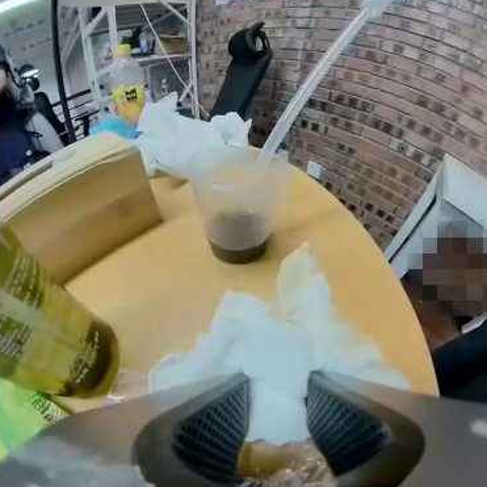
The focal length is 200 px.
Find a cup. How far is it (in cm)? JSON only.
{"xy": [248, 189], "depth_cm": 12.7}
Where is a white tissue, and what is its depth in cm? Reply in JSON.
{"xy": [173, 141], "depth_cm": 22.3}
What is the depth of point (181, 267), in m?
0.168
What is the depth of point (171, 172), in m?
0.229
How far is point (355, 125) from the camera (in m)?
0.827
